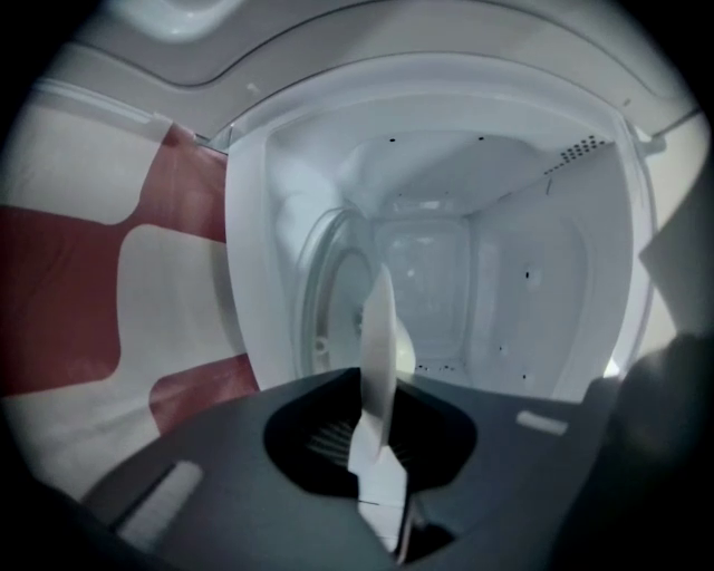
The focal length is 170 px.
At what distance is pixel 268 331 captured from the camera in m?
0.082

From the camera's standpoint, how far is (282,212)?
0.086 meters

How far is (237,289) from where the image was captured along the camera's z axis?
7.9cm

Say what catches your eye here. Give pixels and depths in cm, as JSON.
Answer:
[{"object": "dish", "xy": [377, 357], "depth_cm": 8.9}, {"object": "round turntable", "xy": [333, 301], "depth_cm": 13.2}]

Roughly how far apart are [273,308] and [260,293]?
1.1cm

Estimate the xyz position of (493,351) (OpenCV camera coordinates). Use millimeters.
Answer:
(210, 106, 213)

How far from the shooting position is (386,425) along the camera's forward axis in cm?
7.6

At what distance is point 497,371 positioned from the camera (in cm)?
19.1

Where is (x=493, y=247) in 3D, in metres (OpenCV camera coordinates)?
(0.201, -0.056, 0.211)

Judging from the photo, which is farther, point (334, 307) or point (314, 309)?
point (334, 307)

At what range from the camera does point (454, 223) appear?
26.9 cm

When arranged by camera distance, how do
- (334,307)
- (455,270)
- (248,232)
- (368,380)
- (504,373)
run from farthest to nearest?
(455,270)
(504,373)
(334,307)
(368,380)
(248,232)

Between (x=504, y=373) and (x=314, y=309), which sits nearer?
(x=314, y=309)

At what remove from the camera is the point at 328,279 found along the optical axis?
0.407 feet

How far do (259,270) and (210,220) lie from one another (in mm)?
53

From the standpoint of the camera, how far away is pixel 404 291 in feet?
1.036

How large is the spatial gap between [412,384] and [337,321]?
0.081 meters

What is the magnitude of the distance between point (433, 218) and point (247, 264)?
29.4cm
